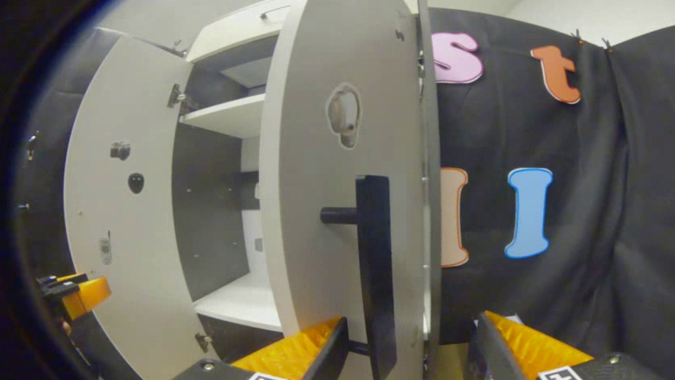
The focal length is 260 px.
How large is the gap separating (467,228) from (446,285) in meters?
0.21

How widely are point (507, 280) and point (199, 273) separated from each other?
0.84 meters

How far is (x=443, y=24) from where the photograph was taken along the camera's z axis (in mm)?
658

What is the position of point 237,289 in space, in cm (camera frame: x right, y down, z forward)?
(-26.4, 26.4, 56.5)

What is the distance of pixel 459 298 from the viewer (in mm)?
640

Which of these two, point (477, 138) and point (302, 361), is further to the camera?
point (477, 138)

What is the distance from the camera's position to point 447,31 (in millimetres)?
653

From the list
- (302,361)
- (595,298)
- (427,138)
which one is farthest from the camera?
(595,298)

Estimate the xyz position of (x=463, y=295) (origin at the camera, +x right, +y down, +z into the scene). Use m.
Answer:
(0.360, 0.357, 0.637)

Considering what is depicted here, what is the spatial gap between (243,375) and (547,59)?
1.01 meters

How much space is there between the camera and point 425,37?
337 millimetres

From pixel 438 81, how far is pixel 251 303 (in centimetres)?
80.8

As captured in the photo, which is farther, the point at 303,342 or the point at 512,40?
the point at 512,40

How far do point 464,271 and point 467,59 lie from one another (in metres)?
0.74

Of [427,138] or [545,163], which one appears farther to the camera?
[545,163]

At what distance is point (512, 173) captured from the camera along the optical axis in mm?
590

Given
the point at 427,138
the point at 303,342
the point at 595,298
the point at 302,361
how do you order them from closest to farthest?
the point at 302,361
the point at 303,342
the point at 427,138
the point at 595,298

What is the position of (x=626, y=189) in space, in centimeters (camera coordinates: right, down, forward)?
(83.6, -3.2, 39.4)

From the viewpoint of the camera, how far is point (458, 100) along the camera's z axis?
64.0cm

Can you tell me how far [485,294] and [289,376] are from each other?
75.6 centimetres

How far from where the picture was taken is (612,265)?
417 mm

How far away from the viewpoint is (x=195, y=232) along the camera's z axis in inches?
20.49

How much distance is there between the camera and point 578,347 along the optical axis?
465 millimetres
